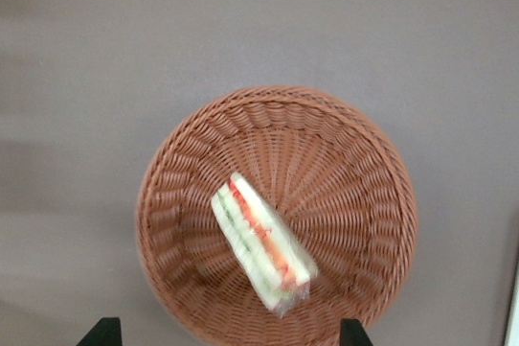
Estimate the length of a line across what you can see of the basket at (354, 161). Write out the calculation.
Real size ≈ 29.1 cm
Edges: (137, 223), (416, 223)
Apparent size = 416 - 137 = 279 px
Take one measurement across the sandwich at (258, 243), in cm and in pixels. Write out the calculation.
Real size ≈ 5.7 cm
Edges: (237, 259), (284, 224)
Apparent size = √((284 - 237)² + (259 - 224)²) = 59 px
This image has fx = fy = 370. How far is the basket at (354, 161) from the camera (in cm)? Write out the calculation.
Distance = focal length × real size / apparent size = 370 × 29.1 / 279 = 38.6 cm
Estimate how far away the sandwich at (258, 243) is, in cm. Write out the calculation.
Distance = focal length × real size / apparent size = 370 × 5.7 / 59 = 35.7 cm
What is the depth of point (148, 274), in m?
0.402
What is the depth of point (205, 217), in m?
0.429
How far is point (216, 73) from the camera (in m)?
0.421
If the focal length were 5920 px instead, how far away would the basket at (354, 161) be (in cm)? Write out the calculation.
Distance = focal length × real size / apparent size = 5920 × 29.1 / 279 = 617.5 cm
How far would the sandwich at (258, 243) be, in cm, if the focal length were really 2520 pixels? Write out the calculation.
Distance = focal length × real size / apparent size = 2520 × 5.7 / 59 = 243.5 cm
